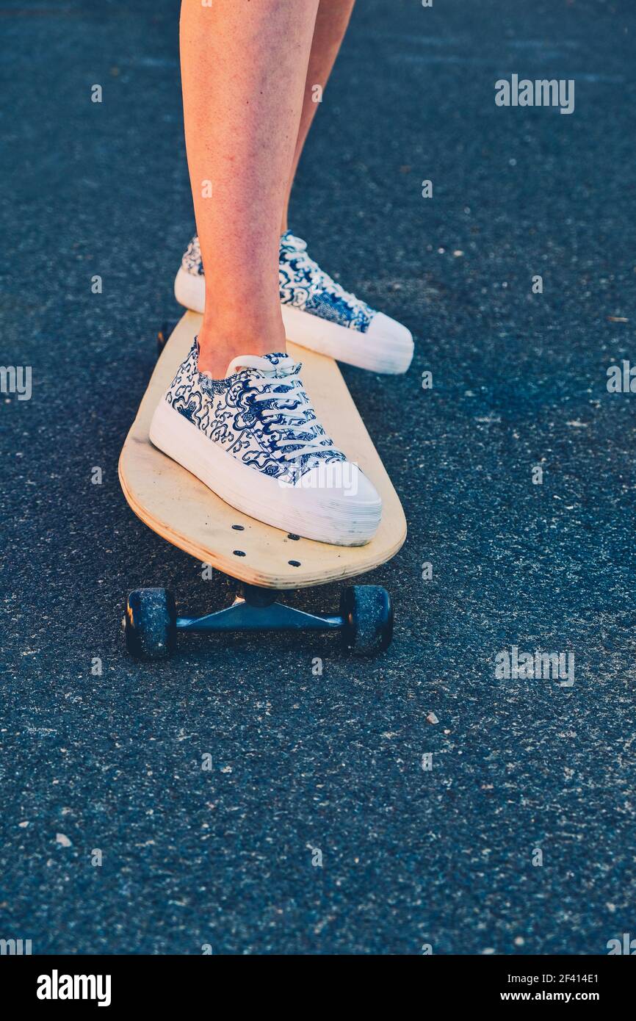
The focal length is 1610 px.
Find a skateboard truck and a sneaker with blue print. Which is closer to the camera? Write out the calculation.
Skateboard truck: at (258, 615), depth ≈ 135.6 cm
Sneaker with blue print: at (316, 311), depth ≈ 168.3 cm
Depths: 135.6 < 168.3
Closer to the camera: skateboard truck
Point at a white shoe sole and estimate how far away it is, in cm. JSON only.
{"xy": [324, 332], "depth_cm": 168.4}
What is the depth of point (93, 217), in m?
2.251
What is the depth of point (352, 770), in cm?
124.6
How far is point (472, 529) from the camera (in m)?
1.548
